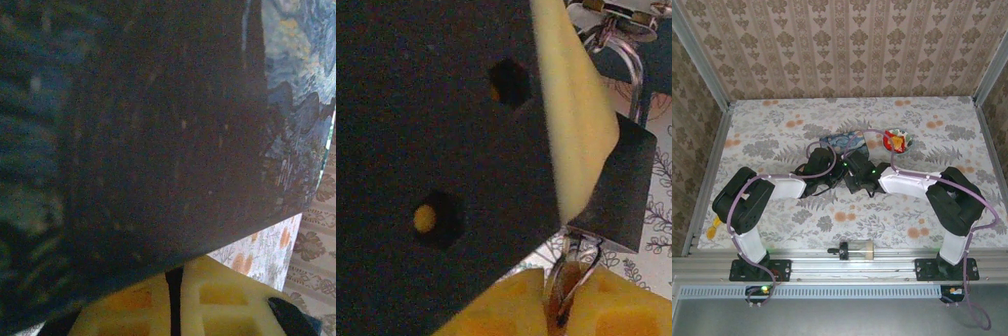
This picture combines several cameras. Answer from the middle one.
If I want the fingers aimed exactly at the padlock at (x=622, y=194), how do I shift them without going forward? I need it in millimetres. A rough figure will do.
right by 15 mm; up by 22 mm
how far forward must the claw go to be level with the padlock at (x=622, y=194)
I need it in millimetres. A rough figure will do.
7 mm
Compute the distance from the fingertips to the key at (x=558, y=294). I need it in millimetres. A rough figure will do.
16 mm
